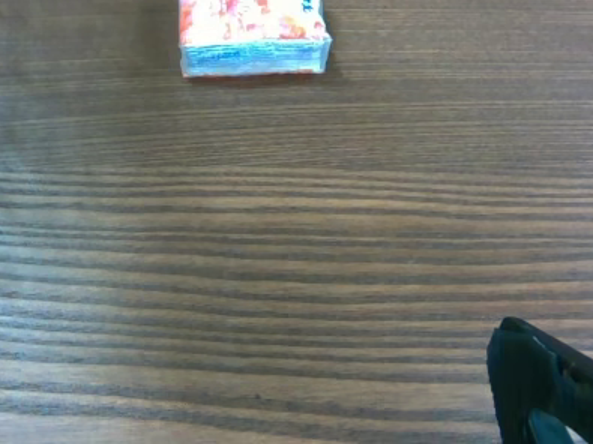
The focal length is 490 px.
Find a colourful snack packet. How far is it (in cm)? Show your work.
Pixel: (251, 15)
Opposite edges: (181, 24), (324, 19)
Size in pixels = √((324 - 181)² + (24 - 19)²) = 143 px
True size ≈ 6.9 cm
Depth = focal length × true size / size in pixels = 490 × 6.9 / 143 = 23.6 cm
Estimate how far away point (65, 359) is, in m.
0.20
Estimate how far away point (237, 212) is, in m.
0.23
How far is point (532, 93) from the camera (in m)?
0.26
